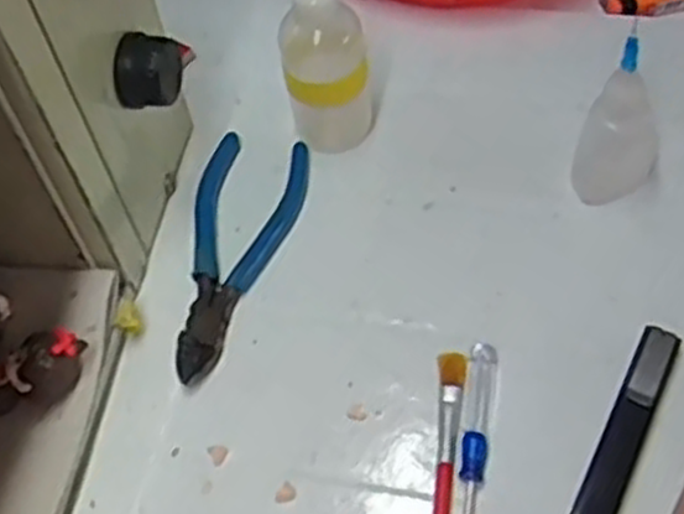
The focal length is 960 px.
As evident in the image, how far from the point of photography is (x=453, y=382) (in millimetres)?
380

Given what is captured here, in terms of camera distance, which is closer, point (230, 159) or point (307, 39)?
point (307, 39)

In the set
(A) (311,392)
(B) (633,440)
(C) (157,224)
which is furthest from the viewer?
(C) (157,224)

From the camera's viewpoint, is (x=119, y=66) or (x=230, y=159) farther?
(x=230, y=159)

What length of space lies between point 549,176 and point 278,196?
0.12m

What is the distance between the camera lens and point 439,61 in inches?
18.69

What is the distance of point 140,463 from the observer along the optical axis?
15.05 inches

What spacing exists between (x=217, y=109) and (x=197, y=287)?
112mm

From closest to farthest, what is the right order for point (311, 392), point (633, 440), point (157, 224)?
point (633, 440), point (311, 392), point (157, 224)

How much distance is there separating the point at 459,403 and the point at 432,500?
0.128 feet

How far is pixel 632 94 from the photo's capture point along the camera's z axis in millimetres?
376

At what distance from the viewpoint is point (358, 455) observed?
0.37 metres

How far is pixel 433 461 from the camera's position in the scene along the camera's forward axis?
0.36m

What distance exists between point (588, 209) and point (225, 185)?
168 mm

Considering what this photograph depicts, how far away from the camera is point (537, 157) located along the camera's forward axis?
436mm

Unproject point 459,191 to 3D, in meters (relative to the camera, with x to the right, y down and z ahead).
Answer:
(0.053, -0.030, 0.434)

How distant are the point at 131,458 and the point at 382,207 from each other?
0.15 m

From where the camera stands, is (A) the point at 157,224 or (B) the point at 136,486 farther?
(A) the point at 157,224

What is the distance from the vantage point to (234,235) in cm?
43.9

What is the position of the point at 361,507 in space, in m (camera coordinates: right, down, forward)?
(0.007, 0.091, 0.361)

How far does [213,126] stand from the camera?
1.571ft

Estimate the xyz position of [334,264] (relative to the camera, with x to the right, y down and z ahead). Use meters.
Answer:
(-0.003, 0.003, 0.426)

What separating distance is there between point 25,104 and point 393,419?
0.592 ft
